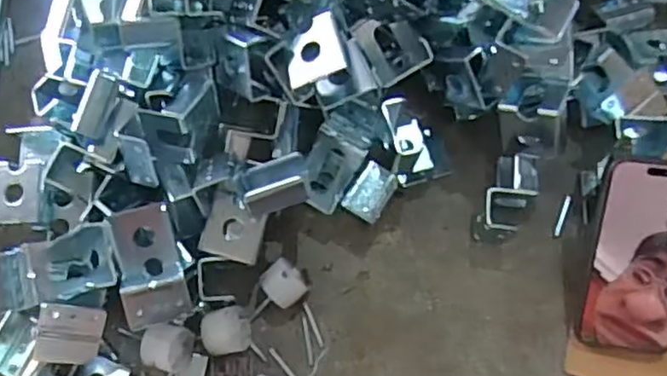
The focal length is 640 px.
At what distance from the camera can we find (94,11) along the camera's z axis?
0.511 metres

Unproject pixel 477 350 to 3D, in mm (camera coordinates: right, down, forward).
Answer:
(114, 130, 514)

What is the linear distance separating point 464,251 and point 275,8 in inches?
9.77

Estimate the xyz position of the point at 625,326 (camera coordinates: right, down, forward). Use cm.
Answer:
(22.3, 10.6, 50.5)

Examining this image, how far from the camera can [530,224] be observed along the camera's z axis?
0.552 m

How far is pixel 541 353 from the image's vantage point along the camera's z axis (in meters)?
0.515

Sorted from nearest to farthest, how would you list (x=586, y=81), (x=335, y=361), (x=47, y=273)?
(x=47, y=273) → (x=335, y=361) → (x=586, y=81)

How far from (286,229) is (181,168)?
0.107m

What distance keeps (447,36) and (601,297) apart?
0.775ft

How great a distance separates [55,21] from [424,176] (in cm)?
33.1

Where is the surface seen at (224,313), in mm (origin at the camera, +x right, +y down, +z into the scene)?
(-82, 95, 478)

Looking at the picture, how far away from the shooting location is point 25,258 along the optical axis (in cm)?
44.5

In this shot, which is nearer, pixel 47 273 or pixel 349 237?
pixel 47 273

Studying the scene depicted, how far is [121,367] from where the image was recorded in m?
0.485

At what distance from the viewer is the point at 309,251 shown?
20.94 inches

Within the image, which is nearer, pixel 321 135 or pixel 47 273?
pixel 47 273

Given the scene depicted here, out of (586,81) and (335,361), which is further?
(586,81)

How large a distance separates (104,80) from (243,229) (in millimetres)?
148

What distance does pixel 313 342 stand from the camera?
50.4 centimetres

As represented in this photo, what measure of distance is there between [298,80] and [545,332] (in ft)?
0.917

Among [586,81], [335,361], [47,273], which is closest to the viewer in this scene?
[47,273]

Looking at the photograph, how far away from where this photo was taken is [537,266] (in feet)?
1.768

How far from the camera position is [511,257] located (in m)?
0.541
